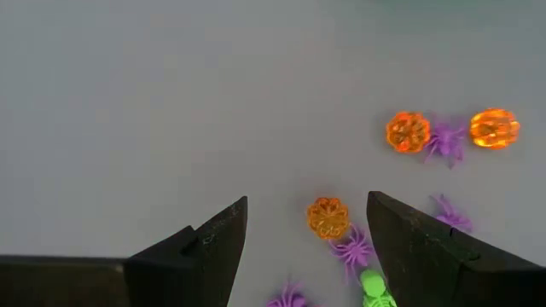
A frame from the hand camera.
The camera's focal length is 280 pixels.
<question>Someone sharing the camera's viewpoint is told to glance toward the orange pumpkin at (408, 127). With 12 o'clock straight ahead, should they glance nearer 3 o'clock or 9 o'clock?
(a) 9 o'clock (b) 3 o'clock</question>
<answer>b</answer>
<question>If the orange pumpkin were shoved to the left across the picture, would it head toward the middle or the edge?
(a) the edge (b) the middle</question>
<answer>b</answer>
